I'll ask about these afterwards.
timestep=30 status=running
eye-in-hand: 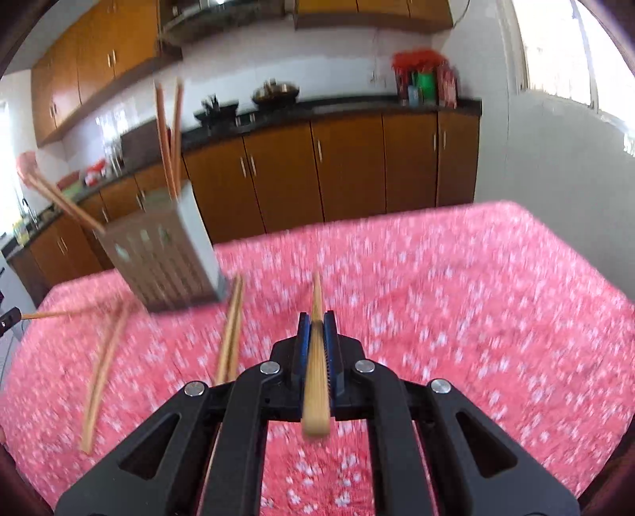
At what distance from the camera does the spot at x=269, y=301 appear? The camera is 0.29 m from the spot at x=269, y=301.
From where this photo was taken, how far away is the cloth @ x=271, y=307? About 0.28 m from the camera.
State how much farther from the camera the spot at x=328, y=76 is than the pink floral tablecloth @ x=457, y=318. Estimated 1.26 m.
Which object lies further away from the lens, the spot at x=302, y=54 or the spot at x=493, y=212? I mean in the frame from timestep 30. The spot at x=302, y=54.
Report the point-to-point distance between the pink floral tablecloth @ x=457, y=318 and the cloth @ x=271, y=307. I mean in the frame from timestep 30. Somewhere around 0.21 m.
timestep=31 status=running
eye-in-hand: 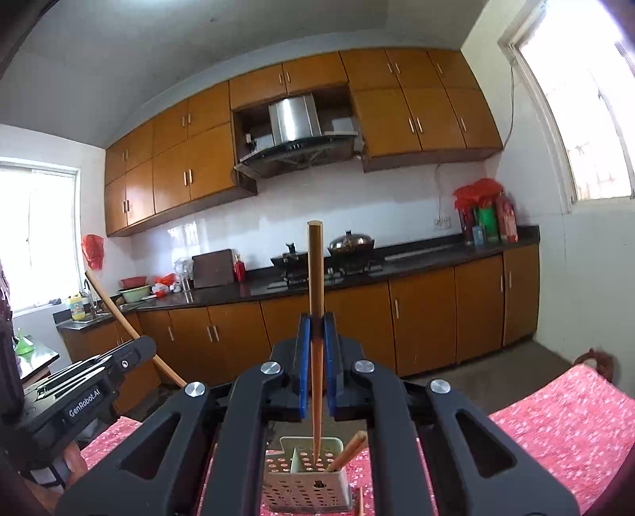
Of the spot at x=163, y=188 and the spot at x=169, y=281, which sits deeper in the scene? My answer is the spot at x=169, y=281.
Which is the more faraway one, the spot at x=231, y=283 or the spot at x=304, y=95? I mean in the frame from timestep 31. I think the spot at x=231, y=283.
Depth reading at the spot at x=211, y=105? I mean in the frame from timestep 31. The depth is 1.57 m.
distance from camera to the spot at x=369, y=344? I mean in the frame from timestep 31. Estimated at 1.39 m.
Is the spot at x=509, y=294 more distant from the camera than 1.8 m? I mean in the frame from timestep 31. No.
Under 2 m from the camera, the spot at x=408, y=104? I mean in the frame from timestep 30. Yes.
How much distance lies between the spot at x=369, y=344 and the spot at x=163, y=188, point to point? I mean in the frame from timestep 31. ~1.94 m
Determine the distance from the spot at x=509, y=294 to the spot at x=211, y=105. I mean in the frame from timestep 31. Roughly 2.61 m.
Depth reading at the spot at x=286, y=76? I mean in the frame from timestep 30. The camera is 1.46 m from the spot at x=286, y=76.
